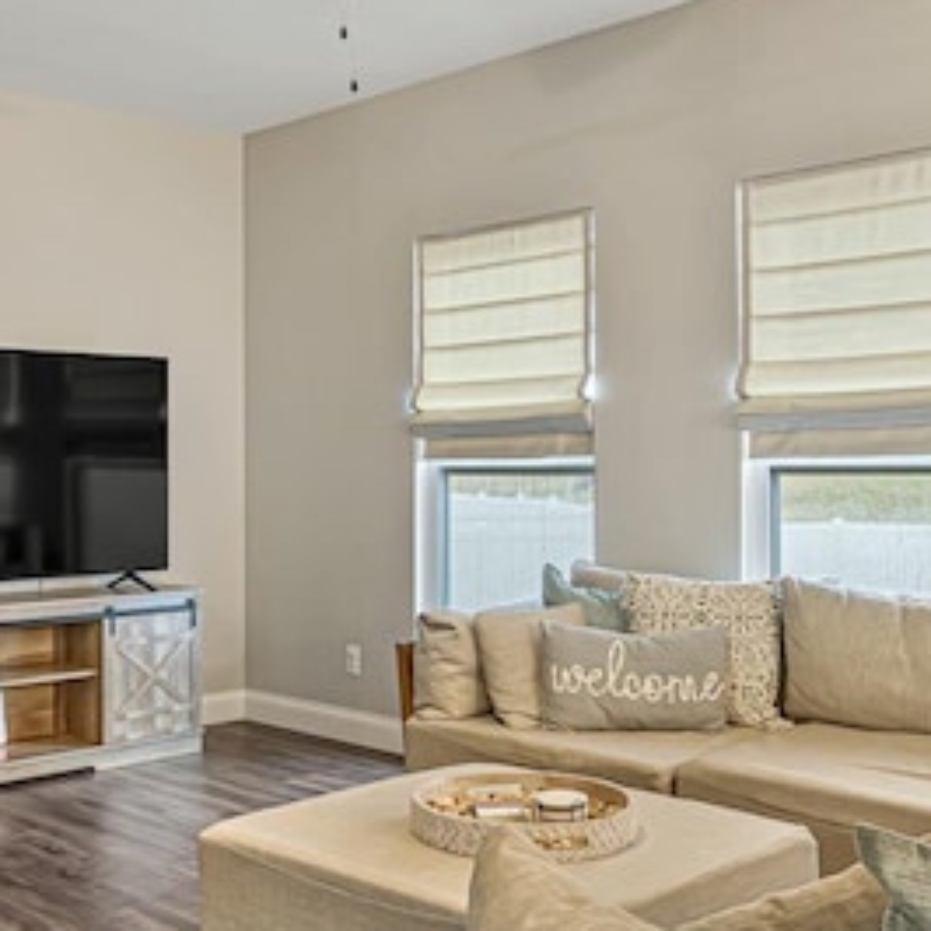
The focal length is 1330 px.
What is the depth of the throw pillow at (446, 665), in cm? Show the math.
Edge pixels: (450, 611), (450, 718)
True span ≈ 34.0 cm
Apparent span = 718 − 611 = 107 px
Distance from the camera = focal length × true span ÷ apparent span = 1330 × 34.0 ÷ 107 = 422.6 cm
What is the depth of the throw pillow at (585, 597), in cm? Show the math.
Edge pixels: (540, 589), (629, 611)
True span ≈ 29.8 cm
Apparent span = √((629 − 540)² + (611 − 589)²) = 92 px
Distance from the camera = focal length × true span ÷ apparent span = 1330 × 29.8 ÷ 92 = 430.8 cm
